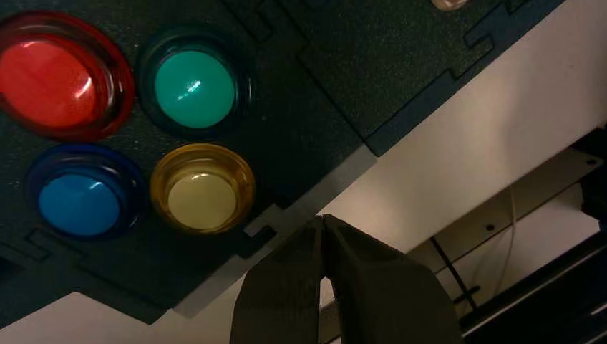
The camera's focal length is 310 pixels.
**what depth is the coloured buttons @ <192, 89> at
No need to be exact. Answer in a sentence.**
Along the camera's viewing axis, the coloured buttons @ <192, 89> is 3 inches out.

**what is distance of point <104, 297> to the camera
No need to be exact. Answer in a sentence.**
The depth of point <104, 297> is 5 inches.

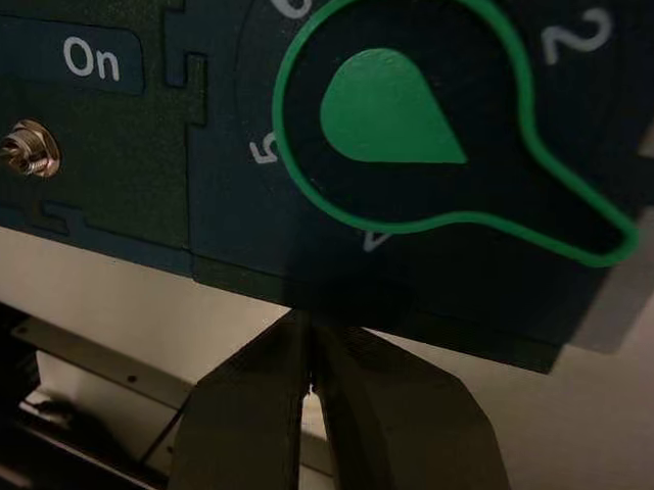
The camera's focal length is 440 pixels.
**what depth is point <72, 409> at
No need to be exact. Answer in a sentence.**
Along the camera's viewing axis, point <72, 409> is 18 inches out.

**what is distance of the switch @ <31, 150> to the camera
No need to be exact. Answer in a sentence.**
The depth of the switch @ <31, 150> is 5 inches.

